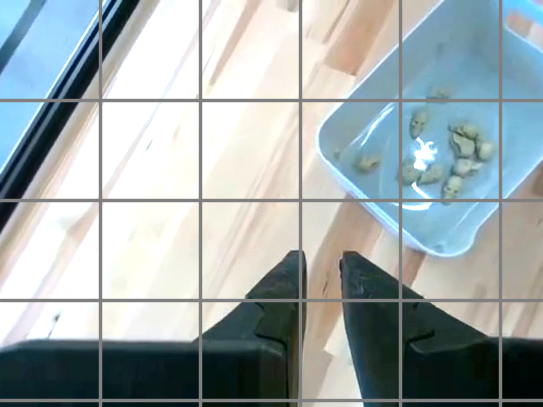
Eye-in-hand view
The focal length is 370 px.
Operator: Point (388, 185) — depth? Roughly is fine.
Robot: 335 mm
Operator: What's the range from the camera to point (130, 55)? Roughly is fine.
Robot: 427 mm
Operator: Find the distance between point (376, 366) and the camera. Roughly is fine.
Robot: 74 mm
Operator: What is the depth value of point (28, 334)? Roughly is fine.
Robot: 382 mm
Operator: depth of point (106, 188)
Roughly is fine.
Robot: 398 mm
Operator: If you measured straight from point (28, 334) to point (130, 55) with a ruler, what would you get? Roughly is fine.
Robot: 316 mm
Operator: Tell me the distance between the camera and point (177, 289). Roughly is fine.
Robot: 359 mm
